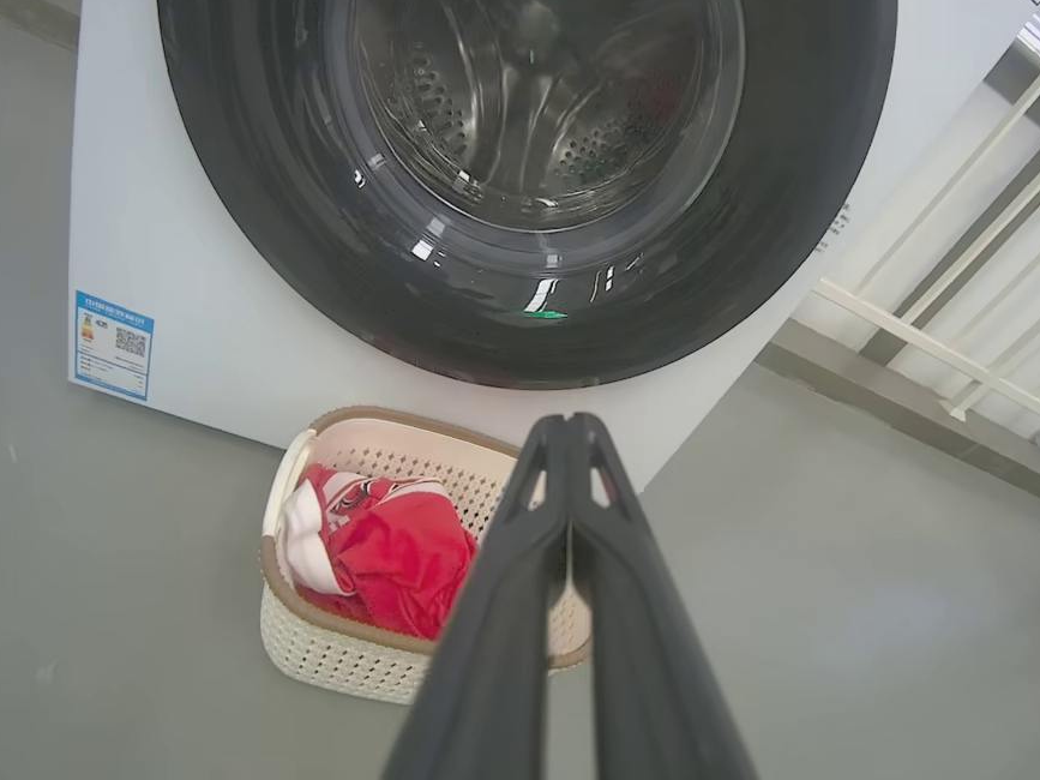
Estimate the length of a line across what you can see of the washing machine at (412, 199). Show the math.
Real size ≈ 68.5 cm
Edge pixels: (72, 199), (887, 199)
Apparent size = 887 − 72 = 815 px
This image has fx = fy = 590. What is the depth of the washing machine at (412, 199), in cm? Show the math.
Distance from the camera = focal length × real size ÷ apparent size = 590 × 68.5 ÷ 815 = 49.6 cm
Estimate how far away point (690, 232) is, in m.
0.485
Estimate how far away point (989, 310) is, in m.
1.756
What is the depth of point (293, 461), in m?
0.465
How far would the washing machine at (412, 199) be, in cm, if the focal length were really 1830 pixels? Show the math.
Distance from the camera = focal length × real size ÷ apparent size = 1830 × 68.5 ÷ 815 = 153.8 cm
